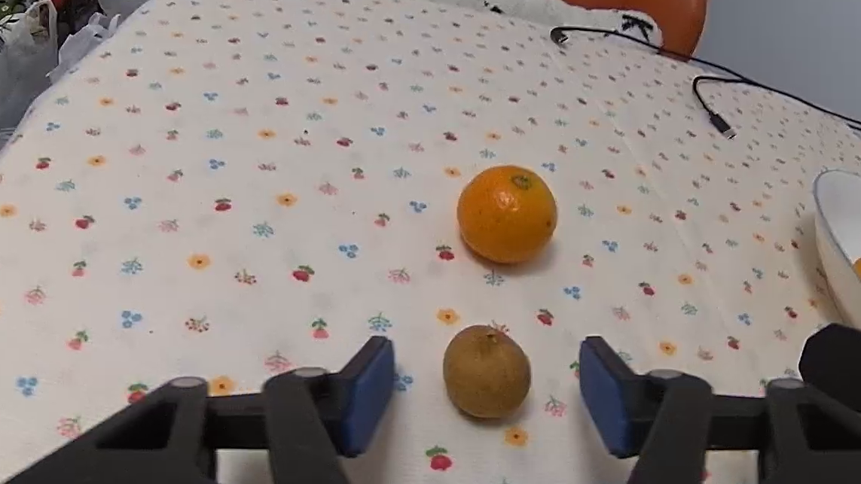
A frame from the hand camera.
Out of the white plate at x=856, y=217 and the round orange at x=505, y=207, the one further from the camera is the white plate.
